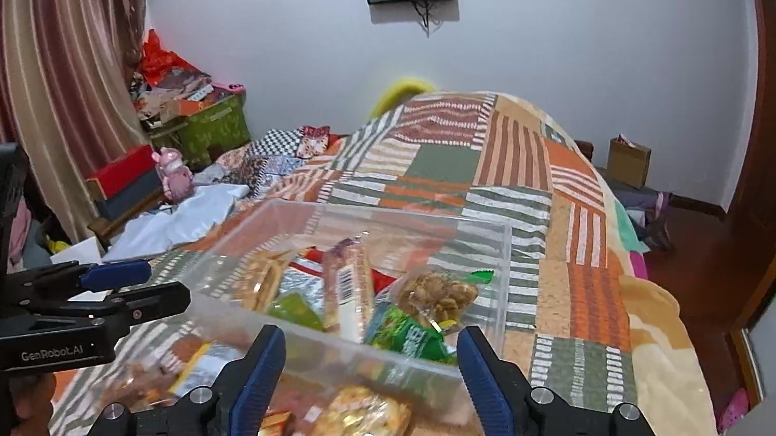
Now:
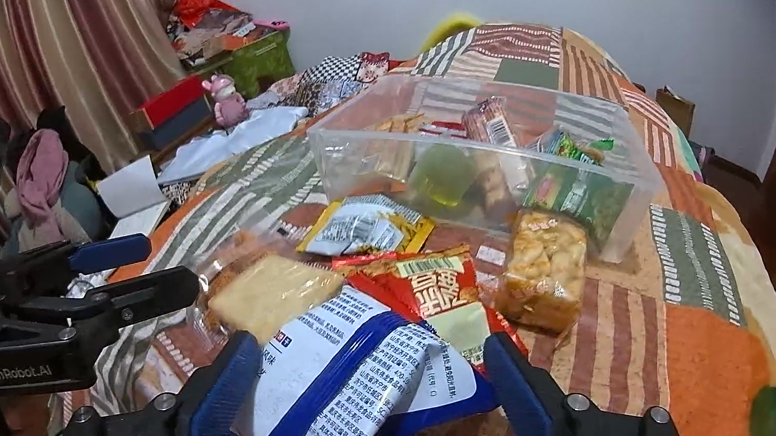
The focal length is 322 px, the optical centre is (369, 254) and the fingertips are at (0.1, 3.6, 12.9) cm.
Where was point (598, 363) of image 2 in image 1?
out of view
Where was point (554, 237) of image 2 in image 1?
[358, 422]
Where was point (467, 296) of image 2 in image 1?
out of view
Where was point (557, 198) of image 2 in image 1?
[379, 374]
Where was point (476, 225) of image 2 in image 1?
[319, 380]
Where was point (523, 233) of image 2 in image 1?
[328, 415]
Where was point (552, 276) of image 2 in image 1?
out of view
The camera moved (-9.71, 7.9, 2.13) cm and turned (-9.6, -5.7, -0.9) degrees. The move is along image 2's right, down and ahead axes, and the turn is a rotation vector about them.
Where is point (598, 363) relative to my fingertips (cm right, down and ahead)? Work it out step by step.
In image 1: out of view, so can't triangulate
Depth ~ 12.9 cm
Right of the camera ~ 12.0 cm
Down from the camera ~ 5.7 cm
Offset = (right, down, depth) - fingertips = (12.0, 5.7, 12.9) - (0.1, 3.6, 12.9) = (11.9, 2.1, 0.0) cm
If I closed now, would that point be between the fingertips? no
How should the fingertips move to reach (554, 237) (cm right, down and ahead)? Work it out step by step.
In image 1: (358, 422)
Lens distortion: too large to triangulate
Depth ~ 16.6 cm
Right of the camera ~ 10.9 cm
Down from the camera ~ -1.0 cm
Offset = (right, down, depth) - fingertips = (10.9, -1.0, 16.6) - (0.1, 3.6, 12.9) = (10.8, -4.6, 3.7) cm
If I closed now, would that point be between the fingertips? no
